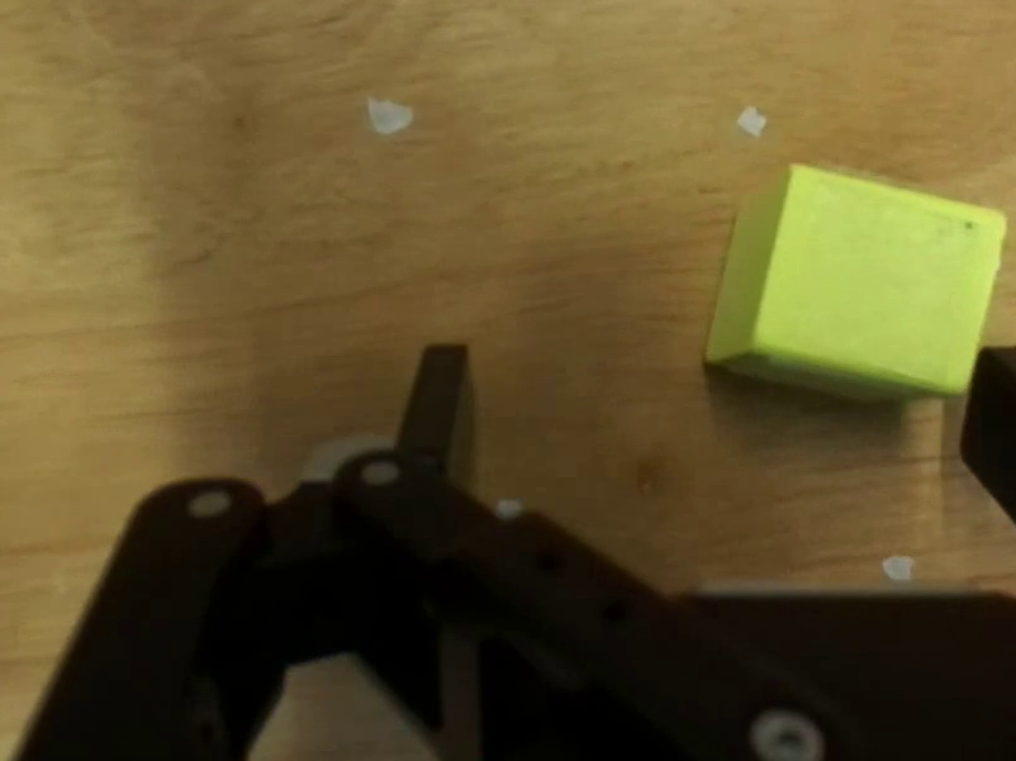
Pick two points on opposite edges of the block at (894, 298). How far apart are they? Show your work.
Actual size ≈ 4.3 cm
Edges: (726, 258), (985, 320)
Apparent size = √((985 - 726)² + (320 - 258)²) = 266 px
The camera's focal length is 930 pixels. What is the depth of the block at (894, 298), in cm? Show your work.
Depth = focal length · actual size / apparent size = 930 · 4.3 / 266 = 15.0 cm
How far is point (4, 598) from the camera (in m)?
0.17
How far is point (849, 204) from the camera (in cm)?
14.8
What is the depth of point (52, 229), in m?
0.17
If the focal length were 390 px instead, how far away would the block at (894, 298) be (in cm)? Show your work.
Depth = focal length · actual size / apparent size = 390 · 4.3 / 266 = 6.3 cm
